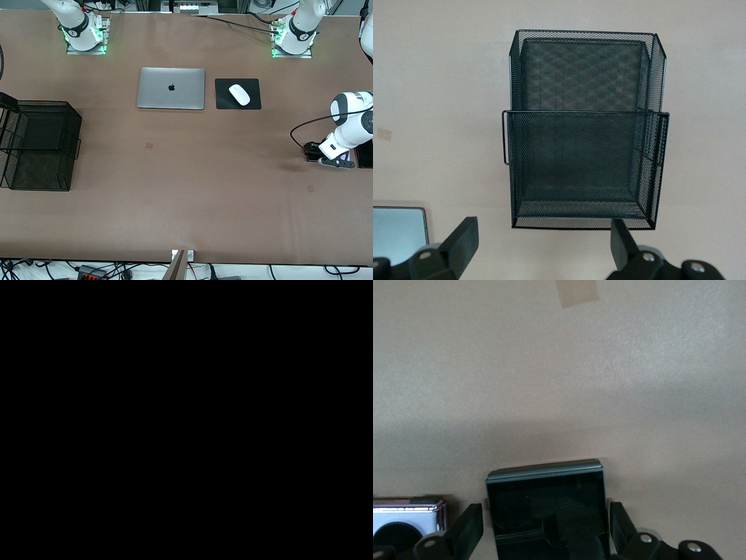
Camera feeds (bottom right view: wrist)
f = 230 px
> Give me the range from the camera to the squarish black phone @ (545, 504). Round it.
Around 14 cm
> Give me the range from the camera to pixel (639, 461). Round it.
Around 15 cm
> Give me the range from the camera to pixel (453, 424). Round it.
Around 14 cm
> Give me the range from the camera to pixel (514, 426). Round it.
Around 14 cm
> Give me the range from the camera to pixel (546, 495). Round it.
Around 14 cm
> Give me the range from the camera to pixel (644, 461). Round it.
Around 15 cm
